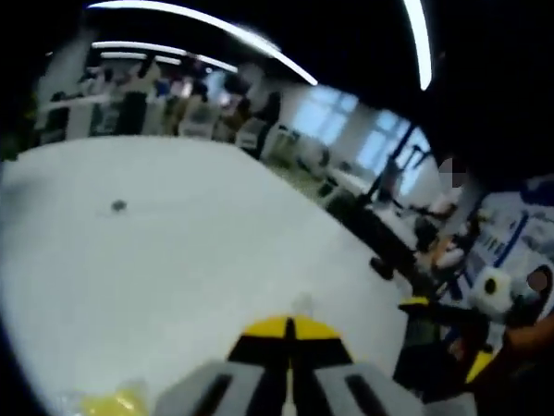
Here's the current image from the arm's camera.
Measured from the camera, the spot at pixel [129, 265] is 22.8 centimeters away.
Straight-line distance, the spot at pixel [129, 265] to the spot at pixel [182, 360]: 16.4 centimeters.
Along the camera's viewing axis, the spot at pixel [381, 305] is 38.7 centimeters out.
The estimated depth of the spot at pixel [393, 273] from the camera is 52.2 centimeters.
